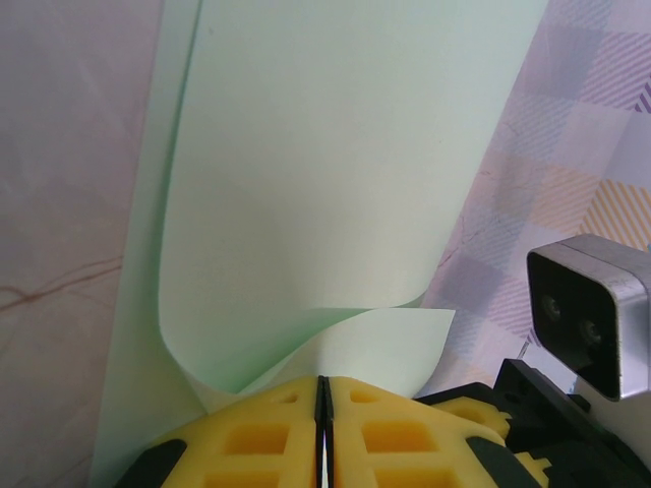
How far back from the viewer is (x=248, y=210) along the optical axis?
6.8 cm

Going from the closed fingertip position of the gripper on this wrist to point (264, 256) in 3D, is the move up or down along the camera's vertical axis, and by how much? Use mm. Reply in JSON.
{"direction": "up", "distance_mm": 33}

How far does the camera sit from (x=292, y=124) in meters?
0.07

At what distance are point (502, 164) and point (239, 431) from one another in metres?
0.13

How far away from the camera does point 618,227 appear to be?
518 mm

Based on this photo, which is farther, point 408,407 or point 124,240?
point 408,407

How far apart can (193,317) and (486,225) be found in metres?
0.14

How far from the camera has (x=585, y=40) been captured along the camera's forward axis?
0.551ft

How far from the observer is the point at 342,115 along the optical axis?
0.08m

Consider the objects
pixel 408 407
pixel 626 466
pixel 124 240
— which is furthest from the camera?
pixel 626 466

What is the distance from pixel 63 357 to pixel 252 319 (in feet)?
0.12

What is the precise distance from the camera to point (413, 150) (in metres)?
0.10

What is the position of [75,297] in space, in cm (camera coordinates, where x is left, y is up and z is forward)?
(2.8, -0.6, 4.5)

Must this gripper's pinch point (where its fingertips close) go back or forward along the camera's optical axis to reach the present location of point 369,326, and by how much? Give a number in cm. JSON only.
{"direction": "forward", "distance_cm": 1.8}

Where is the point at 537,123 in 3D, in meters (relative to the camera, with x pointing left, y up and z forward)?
(-0.089, 0.050, 0.162)

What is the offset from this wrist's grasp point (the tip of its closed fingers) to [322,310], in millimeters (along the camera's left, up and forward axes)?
(0, 20, 2)

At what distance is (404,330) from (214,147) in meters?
0.09

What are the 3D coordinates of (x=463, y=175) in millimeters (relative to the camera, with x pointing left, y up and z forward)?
(-45, 22, 126)

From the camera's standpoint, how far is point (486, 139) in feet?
0.42

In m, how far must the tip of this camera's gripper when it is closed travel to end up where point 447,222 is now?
0.07

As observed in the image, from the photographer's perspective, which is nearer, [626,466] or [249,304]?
[249,304]

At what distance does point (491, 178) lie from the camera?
0.474 feet

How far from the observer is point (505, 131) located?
137mm

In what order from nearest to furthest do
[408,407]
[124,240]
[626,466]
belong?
[124,240], [408,407], [626,466]

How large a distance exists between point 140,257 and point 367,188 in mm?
56

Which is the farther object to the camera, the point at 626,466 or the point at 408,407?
the point at 626,466
